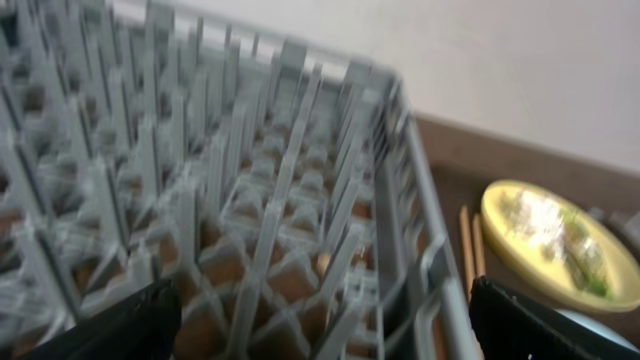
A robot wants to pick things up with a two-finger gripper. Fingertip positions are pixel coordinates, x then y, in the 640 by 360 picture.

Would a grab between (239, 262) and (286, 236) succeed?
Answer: No

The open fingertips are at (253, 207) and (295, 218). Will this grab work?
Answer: Yes

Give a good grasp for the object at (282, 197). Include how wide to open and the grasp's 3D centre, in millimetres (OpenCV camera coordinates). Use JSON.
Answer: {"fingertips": [[249, 225], [287, 235]], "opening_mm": 34, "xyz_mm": [-47, 43, 281]}

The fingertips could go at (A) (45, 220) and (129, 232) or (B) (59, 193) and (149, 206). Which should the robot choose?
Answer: B

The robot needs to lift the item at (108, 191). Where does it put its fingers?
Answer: [[60, 212], [148, 187]]

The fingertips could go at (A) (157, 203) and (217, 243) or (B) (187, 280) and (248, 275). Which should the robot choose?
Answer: A

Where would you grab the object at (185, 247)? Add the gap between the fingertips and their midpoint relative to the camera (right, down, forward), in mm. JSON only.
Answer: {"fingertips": [[156, 226], [220, 217]], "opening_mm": 40, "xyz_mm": [-89, 28, 216]}

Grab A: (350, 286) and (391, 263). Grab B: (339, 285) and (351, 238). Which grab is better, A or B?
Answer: B

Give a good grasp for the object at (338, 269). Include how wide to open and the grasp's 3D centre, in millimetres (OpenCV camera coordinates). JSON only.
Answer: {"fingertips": [[308, 240], [375, 279]], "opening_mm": 53, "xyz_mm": [13, 55, 226]}

